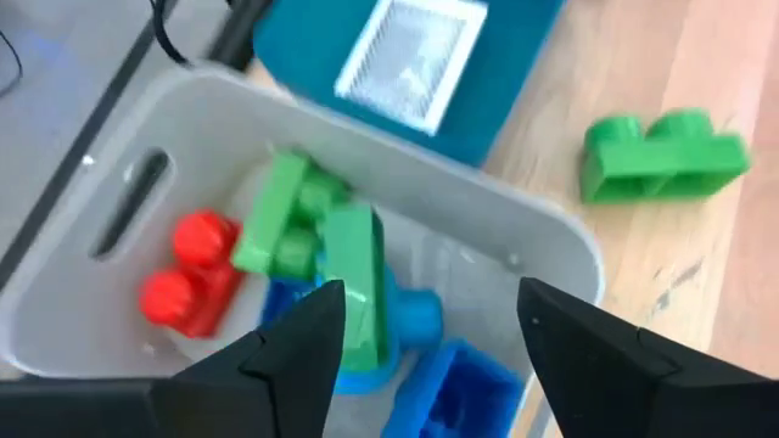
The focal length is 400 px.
**Straight-line distance, gripper fingertips to the glossy green brick at column 359, row 286 (centimetres)?**
approx 4.3 cm

**Checking alignment with the grey bin at column 534, row 237: does the arm go left or right?**
It's right for the grey bin at column 534, row 237.

**find the forward offset of the grey bin at column 534, row 237 from the fingertips along the approach axis
Measure in centimetres.**
5.0 cm ahead.

